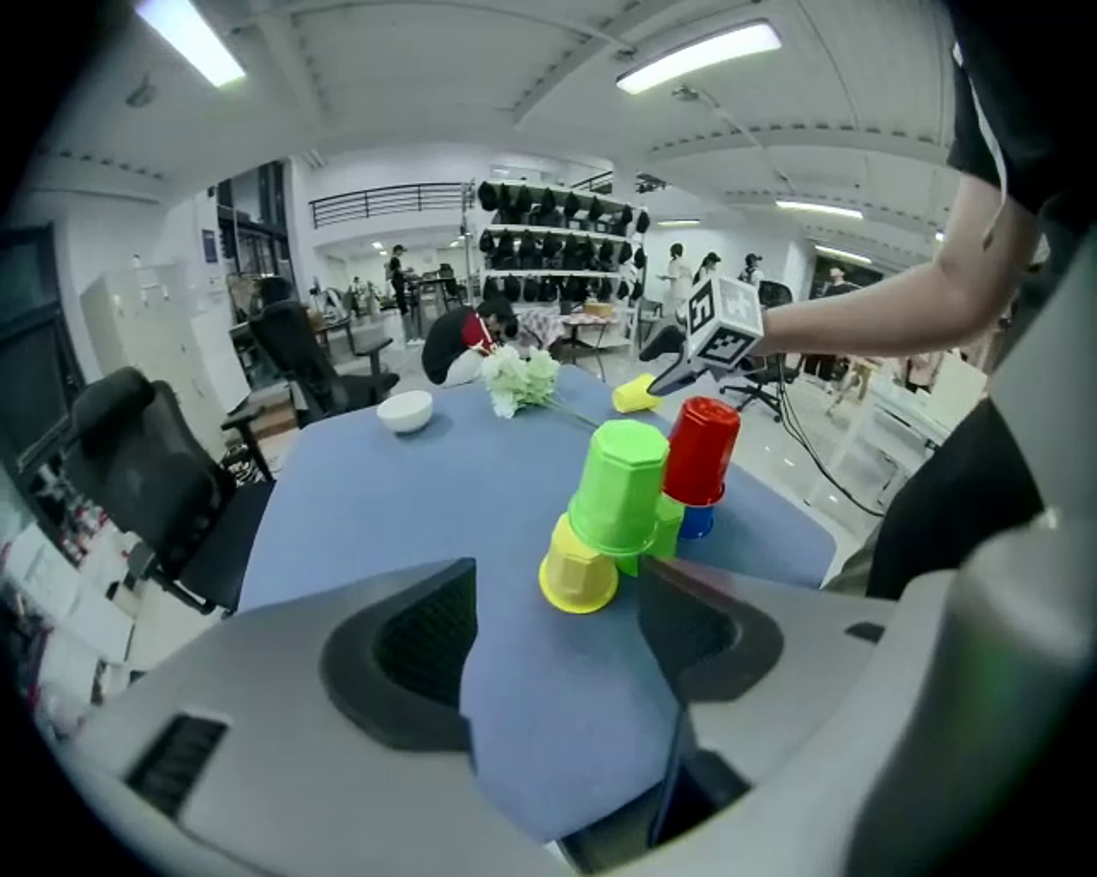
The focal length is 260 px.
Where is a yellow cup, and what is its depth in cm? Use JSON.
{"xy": [576, 576], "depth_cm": 18.2}
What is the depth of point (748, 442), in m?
1.70
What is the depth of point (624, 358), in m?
3.15
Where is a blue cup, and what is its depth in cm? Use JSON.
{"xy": [698, 519], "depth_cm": 25.0}
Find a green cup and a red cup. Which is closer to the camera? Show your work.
Green cup: at (611, 509), depth ≈ 16.0 cm
Red cup: at (703, 437), depth ≈ 18.9 cm
Compare the depths: 16.0 < 18.9
Answer: green cup
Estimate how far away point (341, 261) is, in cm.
333.7
